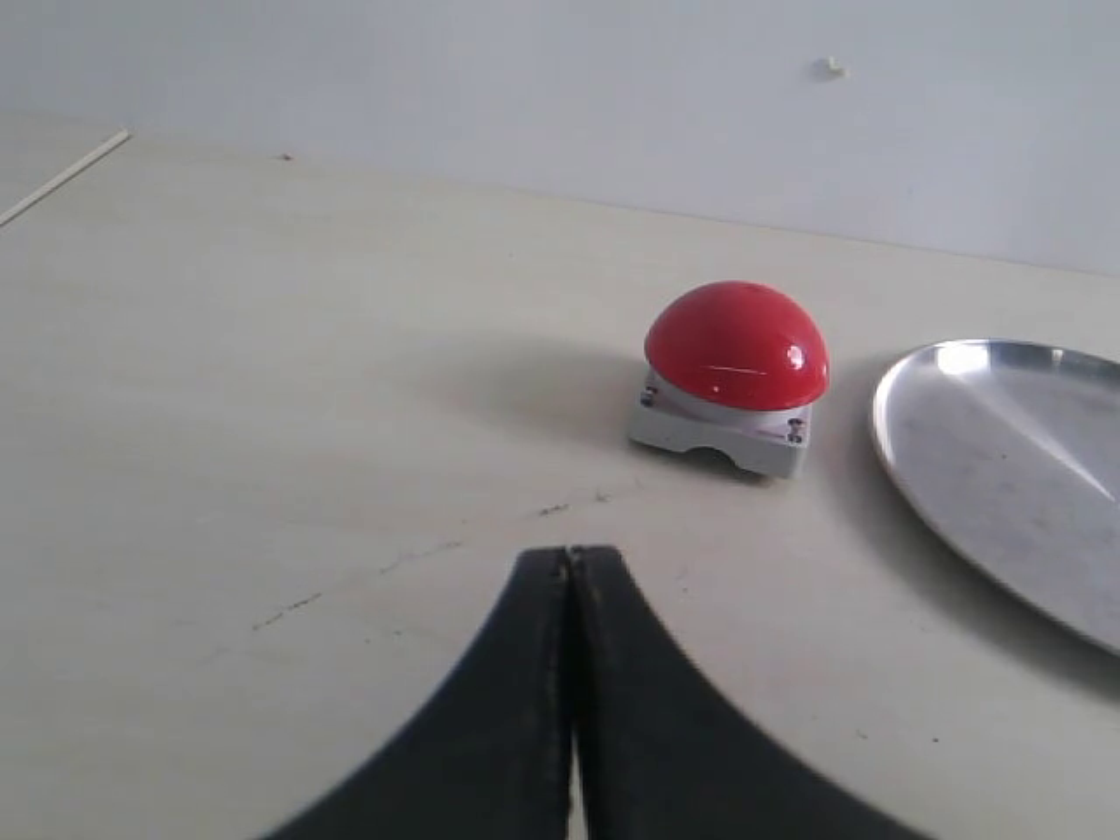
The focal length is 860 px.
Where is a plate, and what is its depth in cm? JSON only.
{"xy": [1017, 473], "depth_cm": 45.6}
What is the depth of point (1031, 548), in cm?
40.8
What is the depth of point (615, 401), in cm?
46.6
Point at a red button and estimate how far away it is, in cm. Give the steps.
Location: (734, 343)
Edge pixels: (644, 350), (822, 395)
Apparent size = sqrt((822 - 644)^2 + (395 - 350)^2) = 184 px
Physical size: about 8.8 cm
Depth = focal length * physical size / apparent size = 860 * 8.8 / 184 = 41.1 cm
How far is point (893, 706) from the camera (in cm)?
32.6
